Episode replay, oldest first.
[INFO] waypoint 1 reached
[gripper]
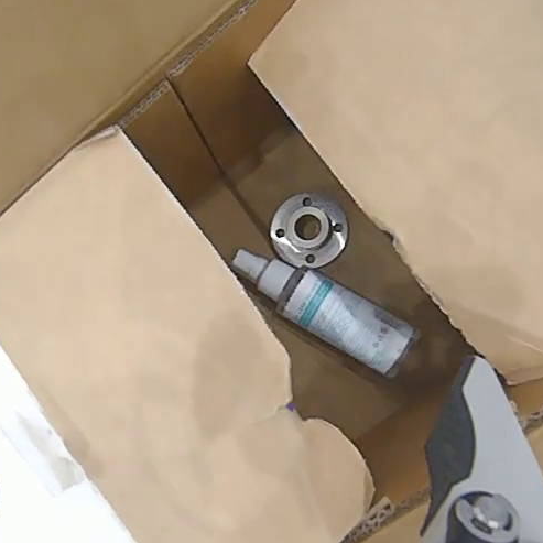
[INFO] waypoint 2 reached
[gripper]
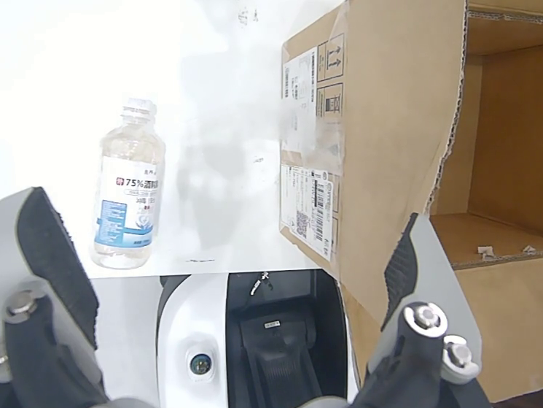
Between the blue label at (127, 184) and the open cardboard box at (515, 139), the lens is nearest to the blue label.
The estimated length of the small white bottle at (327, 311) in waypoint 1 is 138 millimetres.
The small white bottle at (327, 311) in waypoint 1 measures 40 millimetres across.
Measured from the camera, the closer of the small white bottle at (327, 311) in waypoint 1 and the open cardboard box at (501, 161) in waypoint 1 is the open cardboard box.
